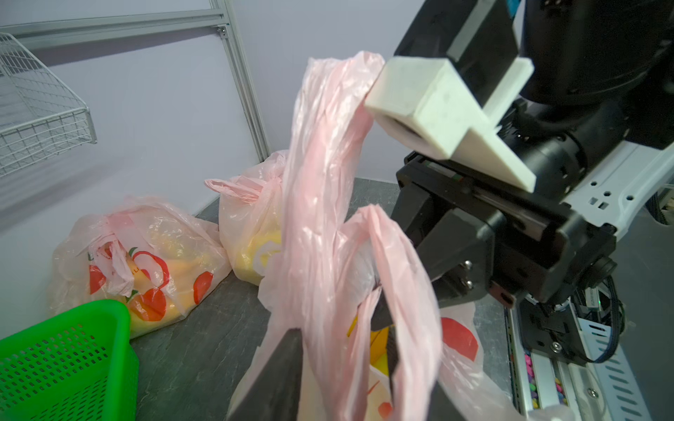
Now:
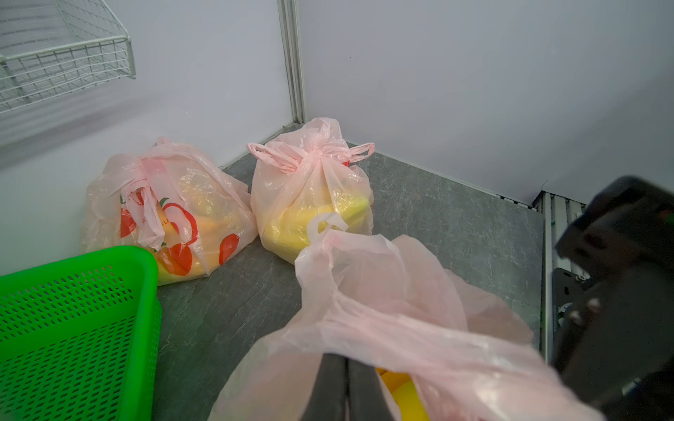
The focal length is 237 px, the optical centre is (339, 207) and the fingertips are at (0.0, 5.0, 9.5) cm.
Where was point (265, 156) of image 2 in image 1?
[223, 188]
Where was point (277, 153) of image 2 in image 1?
[236, 185]
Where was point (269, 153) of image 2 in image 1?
[227, 186]
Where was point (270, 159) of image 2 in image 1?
[228, 190]
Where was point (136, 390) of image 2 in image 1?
out of view
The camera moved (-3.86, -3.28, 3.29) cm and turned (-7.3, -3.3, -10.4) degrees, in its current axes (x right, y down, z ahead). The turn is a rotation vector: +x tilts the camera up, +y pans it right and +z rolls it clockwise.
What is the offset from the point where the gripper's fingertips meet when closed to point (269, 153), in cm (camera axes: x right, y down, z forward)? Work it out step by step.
In image 1: (227, 186)
Lens distortion: small
Without the rotation = (227, 186) rotated by (7.3, 3.3, 10.4) degrees = (249, 137)
Disparity in x = 249 - 269 = -20 px
Pixels from centre = 249 - 339 = -90 px
Depth = (focal length × move right - pixels from centre × move ahead) / disparity = (237 × (-3.86) - (-90) × 3.29) / (-20) = (-914.82 - (-296.1)) / (-20) = -618.72 / (-20) = 30.9 cm
Right of the camera ≈ -9.2 cm
Down from the camera ≈ -6.6 cm
From the fingertips = (right, down, depth) - fingertips = (-9.2, -6.6, 30.9) - (0.0, 5.0, 9.5) = (-9.2, -11.6, 21.4) cm
Between the fingers? no
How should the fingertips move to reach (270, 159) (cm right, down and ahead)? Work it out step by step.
In image 1: (228, 190)
Lens distortion: small
Without the rotation = (228, 190) rotated by (7.3, 3.3, 10.4) degrees = (249, 141)
Disparity in x = 249 - 270 = -21 px
Pixels from centre = 249 - 339 = -90 px
Depth = (focal length × move right - pixels from centre × move ahead) / disparity = (237 × (-3.86) - (-90) × 3.29) / (-21) = (-914.82 - (-296.1)) / (-21) = -618.72 / (-21) = 29.5 cm
Right of the camera ≈ -8.7 cm
Down from the camera ≈ -5.6 cm
From the fingertips = (right, down, depth) - fingertips = (-8.7, -5.6, 29.5) - (0.0, 5.0, 9.5) = (-8.7, -10.6, 20.0) cm
Between the fingers? no
